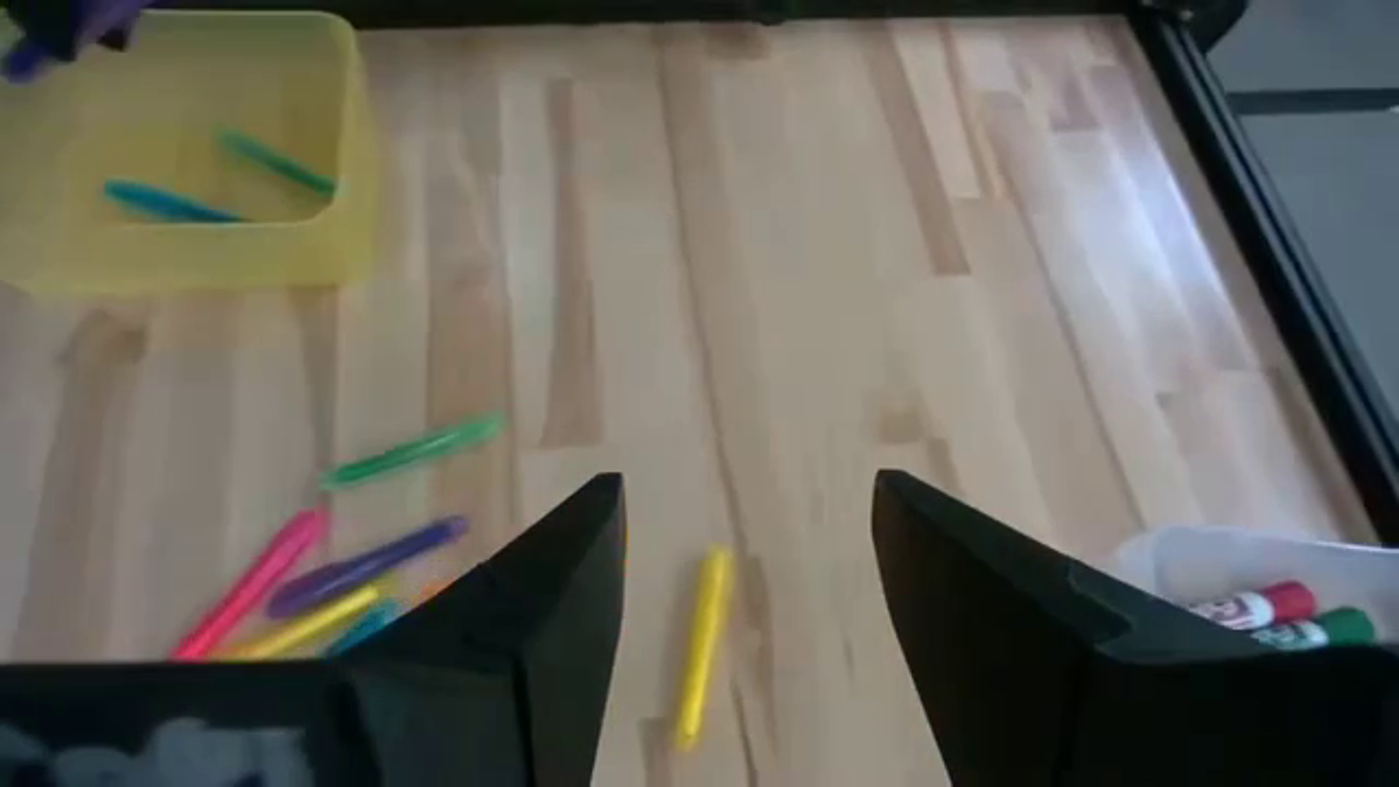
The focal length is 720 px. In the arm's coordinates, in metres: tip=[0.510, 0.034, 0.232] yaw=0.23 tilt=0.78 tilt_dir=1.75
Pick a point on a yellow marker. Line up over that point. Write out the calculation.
Yellow marker: at (702, 637)
Where the gripper would land: (691, 640)
Error right in the picture ≈ 0.005 m
Error up in the picture ≈ 0.001 m
Picture right, in the arm's axes = (cos(yaw), sin(yaw)) = (cos(0.23), sin(0.23)) = (0.974, 0.228)
Picture up, in the arm's axes = (-sin(yaw), cos(yaw)) = (-0.228, 0.974)
Move = error right * picture right + error up * picture up = 0.005 * (0.974, 0.228) + 0.001 * (-0.228, 0.974) = (0.005, 0.002) m
New position = tip + move = (0.510, 0.034) + (0.005, 0.002) = (0.515, 0.036) m
Length of the move = sqrt(0.005^2 + 0.002^2) = 0.005 m
Already lined up (within 0.02 m)? 0.005 < 0.02, so yes
